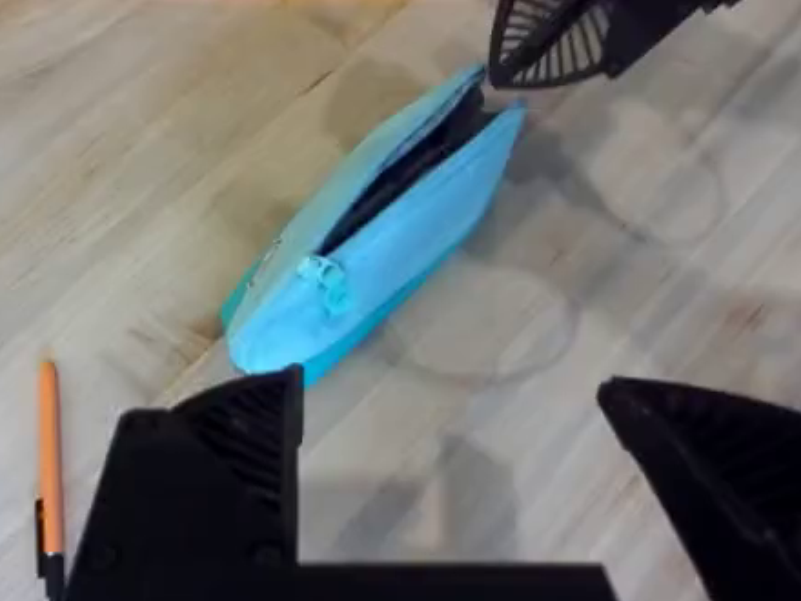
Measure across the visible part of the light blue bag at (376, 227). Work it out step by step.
True size ≈ 22.3 cm
Edge pixels: (242, 368), (486, 113)
Apparent size = √((486 - 242)² + (368 - 113)²) = 353 px
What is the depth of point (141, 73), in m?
0.475
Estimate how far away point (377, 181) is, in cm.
37.5
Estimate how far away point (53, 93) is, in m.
0.466
